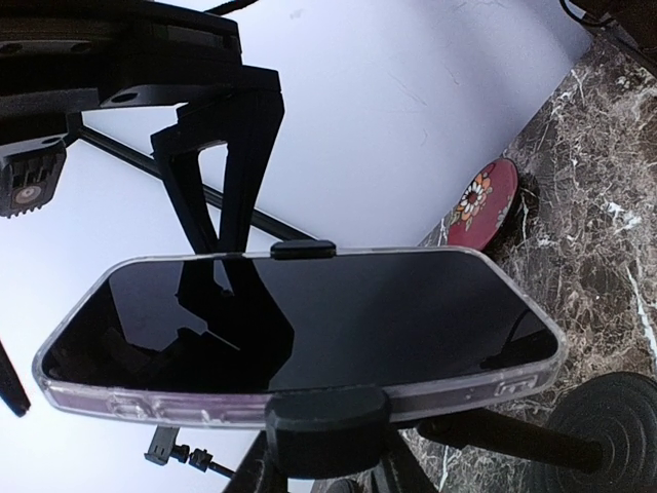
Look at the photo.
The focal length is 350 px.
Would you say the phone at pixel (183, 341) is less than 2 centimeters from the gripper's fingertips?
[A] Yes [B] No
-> B
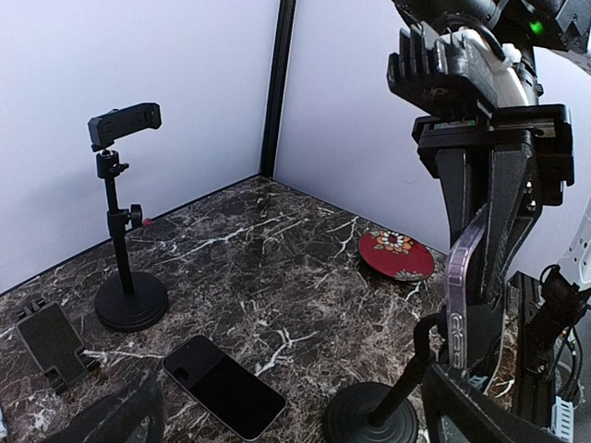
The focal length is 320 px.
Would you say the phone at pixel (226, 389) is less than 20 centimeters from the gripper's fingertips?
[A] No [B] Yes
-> A
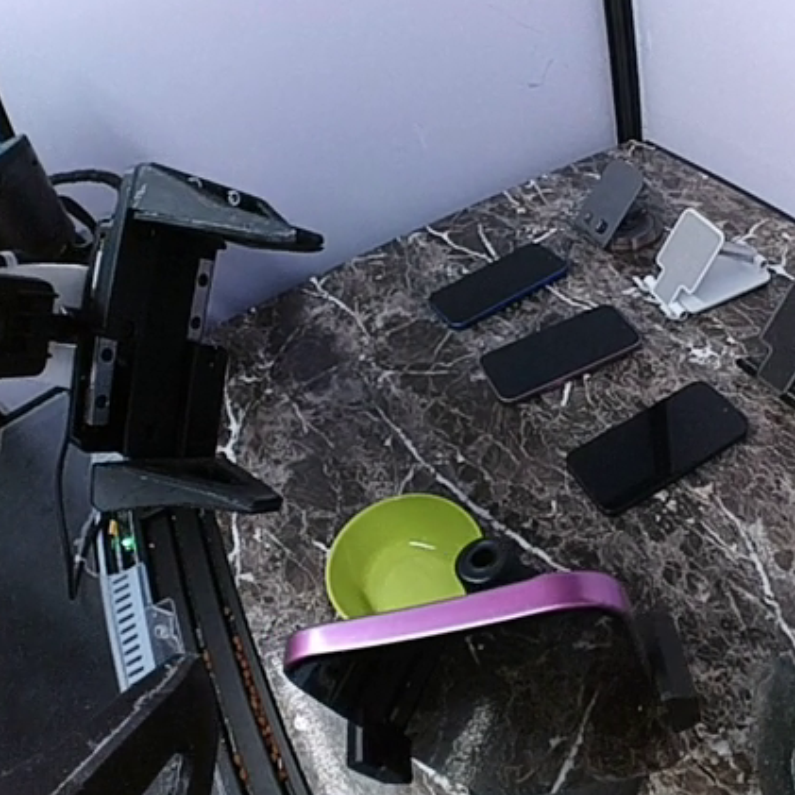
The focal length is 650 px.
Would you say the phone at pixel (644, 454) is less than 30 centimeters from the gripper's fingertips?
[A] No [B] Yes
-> A
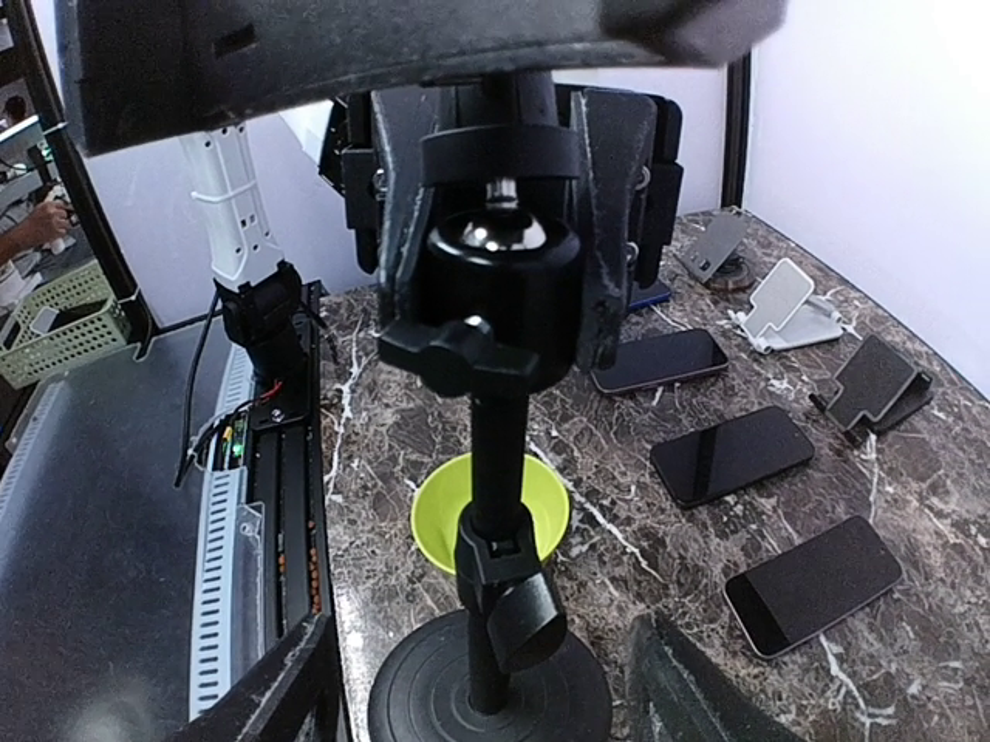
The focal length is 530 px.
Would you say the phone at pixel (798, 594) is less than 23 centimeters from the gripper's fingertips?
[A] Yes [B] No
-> B
